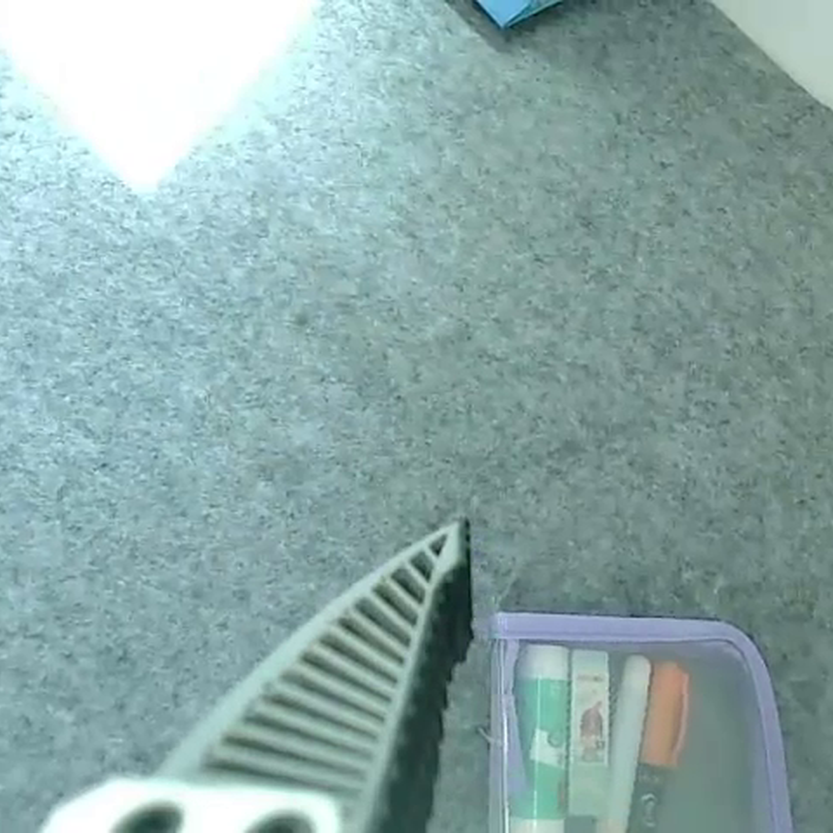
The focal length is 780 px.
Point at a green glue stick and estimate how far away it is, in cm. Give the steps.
Position in the image: (549, 733)
Endpoints: (521, 738), (566, 739)
Size in the image = sqrt((566 - 521)^2 + (739 - 738)^2) = 45 px
Actual size: about 1.8 cm
Depth = focal length * actual size / size in the image = 780 * 1.8 / 45 = 31.2 cm
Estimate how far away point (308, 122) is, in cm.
37.2
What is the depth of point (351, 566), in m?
0.307
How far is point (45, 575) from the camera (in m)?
0.276
